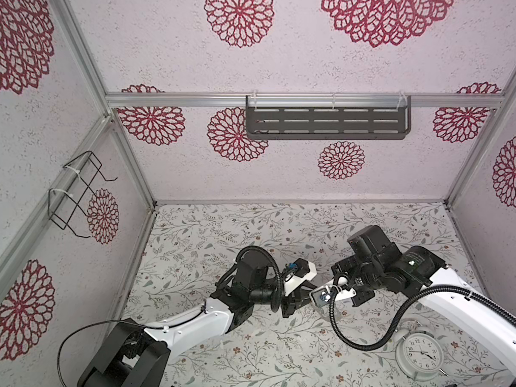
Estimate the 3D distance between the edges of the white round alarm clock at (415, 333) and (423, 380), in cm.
11.4
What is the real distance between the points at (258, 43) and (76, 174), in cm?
57.8
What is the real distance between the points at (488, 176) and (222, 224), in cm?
93.8
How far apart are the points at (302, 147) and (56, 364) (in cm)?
90.0
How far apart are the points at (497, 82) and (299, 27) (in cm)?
60.5
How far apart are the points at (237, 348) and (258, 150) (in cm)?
64.9
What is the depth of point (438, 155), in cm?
113.1
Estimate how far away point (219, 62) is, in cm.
87.8
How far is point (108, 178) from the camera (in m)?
0.889
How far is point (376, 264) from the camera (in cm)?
56.4
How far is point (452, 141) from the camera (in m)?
1.084
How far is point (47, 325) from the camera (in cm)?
74.7
